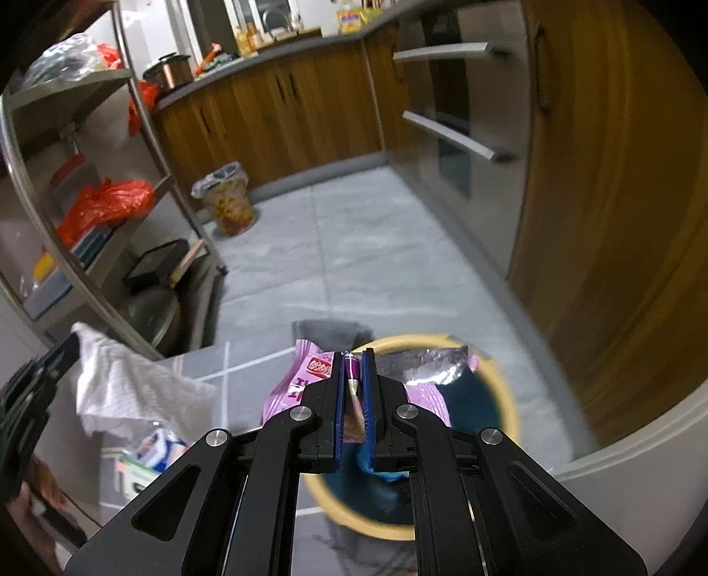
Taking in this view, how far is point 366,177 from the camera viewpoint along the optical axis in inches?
53.66

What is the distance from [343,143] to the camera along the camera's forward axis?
127.2cm

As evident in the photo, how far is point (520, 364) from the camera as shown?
0.542m

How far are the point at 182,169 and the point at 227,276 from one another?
748 mm

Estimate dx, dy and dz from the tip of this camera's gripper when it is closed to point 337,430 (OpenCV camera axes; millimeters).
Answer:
(-6, 5, -54)

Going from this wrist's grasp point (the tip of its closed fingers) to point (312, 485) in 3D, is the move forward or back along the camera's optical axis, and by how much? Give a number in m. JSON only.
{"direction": "forward", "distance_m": 0.117}

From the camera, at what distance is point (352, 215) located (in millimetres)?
1111

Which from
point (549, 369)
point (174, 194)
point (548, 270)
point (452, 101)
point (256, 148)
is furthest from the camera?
point (256, 148)

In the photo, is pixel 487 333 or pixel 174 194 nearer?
pixel 487 333

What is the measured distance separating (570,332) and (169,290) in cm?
94.8

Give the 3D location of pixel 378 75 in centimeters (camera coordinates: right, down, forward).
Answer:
(10.2, -96.8, 93.2)

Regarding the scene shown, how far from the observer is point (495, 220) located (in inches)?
21.78

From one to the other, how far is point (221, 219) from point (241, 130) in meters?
0.471

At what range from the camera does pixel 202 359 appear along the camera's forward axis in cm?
44.1

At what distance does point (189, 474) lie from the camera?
4.9cm

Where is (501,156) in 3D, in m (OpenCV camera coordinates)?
(0.273, -0.255, 0.411)

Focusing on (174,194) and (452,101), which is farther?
(174,194)

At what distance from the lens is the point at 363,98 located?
3.638 feet

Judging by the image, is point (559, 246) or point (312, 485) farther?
point (559, 246)

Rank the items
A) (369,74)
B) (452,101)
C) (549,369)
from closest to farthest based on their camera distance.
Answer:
1. (549,369)
2. (452,101)
3. (369,74)

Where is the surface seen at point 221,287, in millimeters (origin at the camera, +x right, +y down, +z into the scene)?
(-516, -20, 962)

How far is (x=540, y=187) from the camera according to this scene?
0.361 m

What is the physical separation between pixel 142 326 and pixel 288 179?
1.089 m

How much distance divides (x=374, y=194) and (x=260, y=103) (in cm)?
73.3

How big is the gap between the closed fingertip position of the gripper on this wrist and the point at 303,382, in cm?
3.8

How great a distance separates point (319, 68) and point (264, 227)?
83.3 centimetres

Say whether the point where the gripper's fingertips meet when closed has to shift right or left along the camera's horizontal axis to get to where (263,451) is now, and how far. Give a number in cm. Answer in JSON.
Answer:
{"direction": "left", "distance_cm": 2.5}
